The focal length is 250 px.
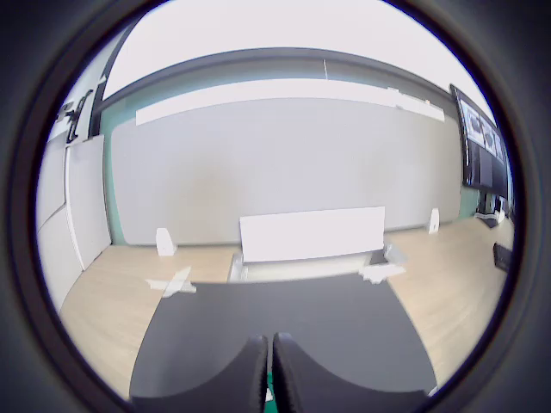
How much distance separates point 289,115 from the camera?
430 millimetres

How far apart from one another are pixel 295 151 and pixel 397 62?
0.391 meters

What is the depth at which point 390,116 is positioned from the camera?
1.400 ft

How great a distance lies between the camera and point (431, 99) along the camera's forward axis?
0.437m

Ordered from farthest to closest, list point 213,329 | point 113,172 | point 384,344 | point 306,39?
point 113,172, point 306,39, point 213,329, point 384,344

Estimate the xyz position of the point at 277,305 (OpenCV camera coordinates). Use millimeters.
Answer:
(0, 139, 344)

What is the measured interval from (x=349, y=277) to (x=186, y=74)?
563mm

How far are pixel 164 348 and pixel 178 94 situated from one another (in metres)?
0.521

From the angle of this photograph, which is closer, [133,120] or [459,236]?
[133,120]

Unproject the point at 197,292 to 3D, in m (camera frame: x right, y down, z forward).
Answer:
(-0.136, 0.136, 0.374)

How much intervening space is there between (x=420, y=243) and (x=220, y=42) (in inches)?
26.36

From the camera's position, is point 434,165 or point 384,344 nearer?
point 384,344

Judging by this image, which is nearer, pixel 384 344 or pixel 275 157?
pixel 384 344

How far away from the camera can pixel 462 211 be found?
1.812ft

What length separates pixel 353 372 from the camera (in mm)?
197

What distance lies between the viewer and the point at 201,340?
10.48 inches

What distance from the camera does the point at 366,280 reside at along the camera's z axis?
1.248ft

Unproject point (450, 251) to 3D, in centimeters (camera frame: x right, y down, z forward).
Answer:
(40.9, 9.1, 40.5)

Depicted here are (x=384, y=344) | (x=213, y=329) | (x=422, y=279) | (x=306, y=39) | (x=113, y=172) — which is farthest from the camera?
(x=113, y=172)

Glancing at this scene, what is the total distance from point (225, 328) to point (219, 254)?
233mm

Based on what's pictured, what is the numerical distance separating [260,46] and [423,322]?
61.1 cm

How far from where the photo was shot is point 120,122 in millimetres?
460

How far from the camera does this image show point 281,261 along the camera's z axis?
496 mm
